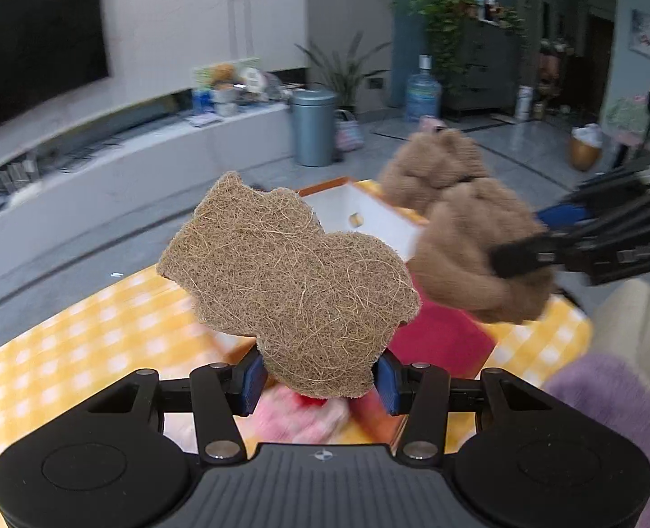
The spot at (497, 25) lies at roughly 2.23 m from the camera.
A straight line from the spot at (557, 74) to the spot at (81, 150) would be 5.66 m long.
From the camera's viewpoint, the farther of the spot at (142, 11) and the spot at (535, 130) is the spot at (535, 130).
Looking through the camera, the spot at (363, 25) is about 1.93 m away.
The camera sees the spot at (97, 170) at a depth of 1.30 m.
